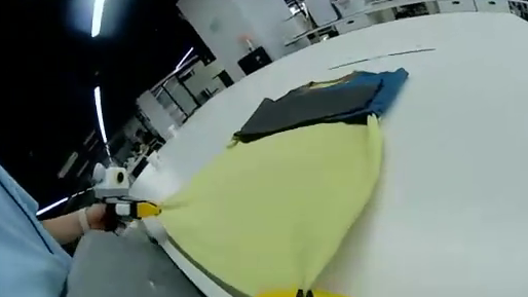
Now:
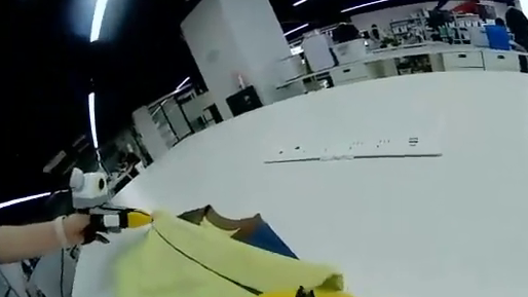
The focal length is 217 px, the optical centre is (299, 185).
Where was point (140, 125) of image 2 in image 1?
[146, 110]
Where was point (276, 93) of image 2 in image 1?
[285, 49]
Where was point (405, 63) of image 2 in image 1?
[403, 12]
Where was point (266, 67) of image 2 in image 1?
[272, 28]
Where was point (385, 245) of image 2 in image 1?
[418, 73]
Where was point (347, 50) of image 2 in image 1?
[349, 4]
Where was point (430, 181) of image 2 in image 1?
[432, 57]
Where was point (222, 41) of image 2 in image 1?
[224, 11]
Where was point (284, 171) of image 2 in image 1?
[347, 69]
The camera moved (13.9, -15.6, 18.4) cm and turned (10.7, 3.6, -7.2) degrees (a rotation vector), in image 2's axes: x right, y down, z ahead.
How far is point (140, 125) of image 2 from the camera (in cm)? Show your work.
Match in image 1: (146, 110)
Lens distortion: too large to triangulate
Depth by eye ≈ 452.3 cm
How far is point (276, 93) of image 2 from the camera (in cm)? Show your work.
Match in image 1: (285, 49)
Lens distortion: too large to triangulate
Depth by eye ≈ 274.0 cm
